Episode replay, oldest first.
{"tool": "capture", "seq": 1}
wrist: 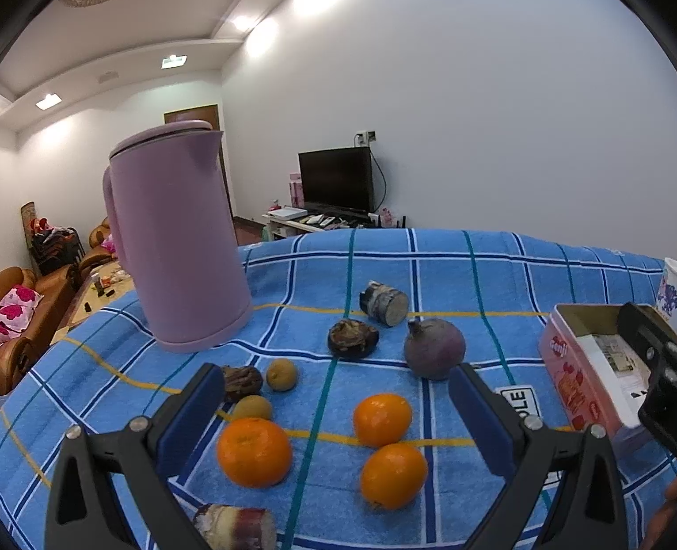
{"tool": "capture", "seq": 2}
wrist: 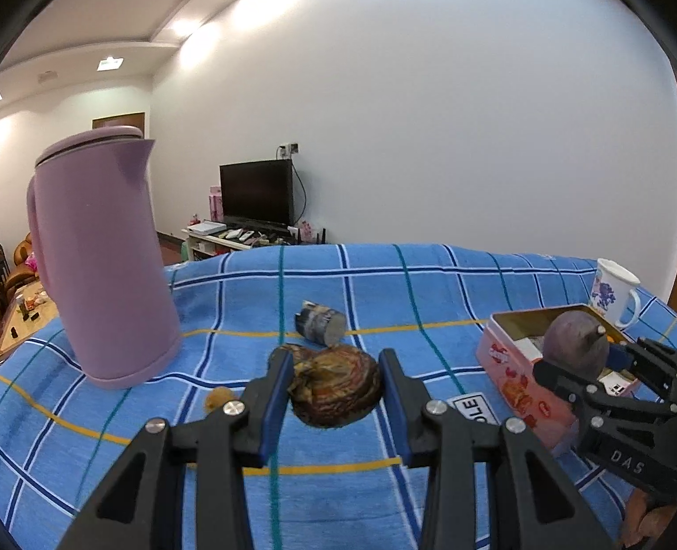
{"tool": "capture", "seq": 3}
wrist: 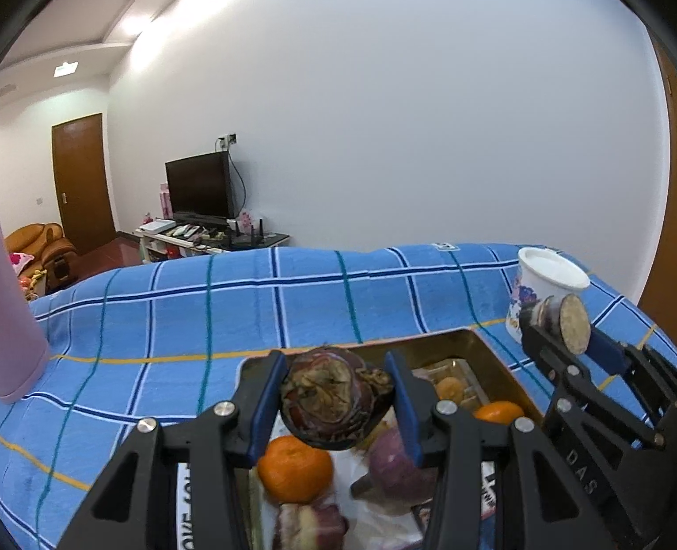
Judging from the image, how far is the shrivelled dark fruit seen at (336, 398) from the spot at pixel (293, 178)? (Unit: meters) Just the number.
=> 1.49
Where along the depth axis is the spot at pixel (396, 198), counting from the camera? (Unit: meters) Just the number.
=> 1.22
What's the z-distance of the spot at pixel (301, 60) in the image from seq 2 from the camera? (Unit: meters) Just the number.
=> 1.42
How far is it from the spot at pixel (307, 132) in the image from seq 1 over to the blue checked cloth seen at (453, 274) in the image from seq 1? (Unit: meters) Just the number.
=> 2.28
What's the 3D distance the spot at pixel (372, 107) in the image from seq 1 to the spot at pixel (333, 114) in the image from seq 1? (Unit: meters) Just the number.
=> 0.41
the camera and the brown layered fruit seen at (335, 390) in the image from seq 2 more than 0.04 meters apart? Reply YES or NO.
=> YES
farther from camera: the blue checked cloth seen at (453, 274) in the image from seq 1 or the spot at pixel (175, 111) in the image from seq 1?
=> spot at pixel (175, 111) in the image from seq 1
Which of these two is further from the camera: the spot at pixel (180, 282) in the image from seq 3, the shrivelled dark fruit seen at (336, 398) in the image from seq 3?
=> spot at pixel (180, 282) in the image from seq 3
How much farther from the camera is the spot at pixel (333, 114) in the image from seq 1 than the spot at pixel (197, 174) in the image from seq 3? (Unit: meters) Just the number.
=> 0.27
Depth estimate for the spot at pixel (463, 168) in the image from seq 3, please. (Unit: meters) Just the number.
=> 1.01
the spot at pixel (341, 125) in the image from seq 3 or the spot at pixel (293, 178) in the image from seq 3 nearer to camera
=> spot at pixel (341, 125) in the image from seq 3
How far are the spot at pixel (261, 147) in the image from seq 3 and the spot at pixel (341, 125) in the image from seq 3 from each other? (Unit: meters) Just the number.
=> 0.54
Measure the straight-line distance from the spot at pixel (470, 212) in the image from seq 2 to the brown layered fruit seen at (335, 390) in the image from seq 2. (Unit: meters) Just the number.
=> 1.36
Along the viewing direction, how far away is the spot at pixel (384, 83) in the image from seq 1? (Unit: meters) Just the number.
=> 1.42
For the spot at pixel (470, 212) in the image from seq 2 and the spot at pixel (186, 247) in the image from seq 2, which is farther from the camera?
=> spot at pixel (186, 247) in the image from seq 2
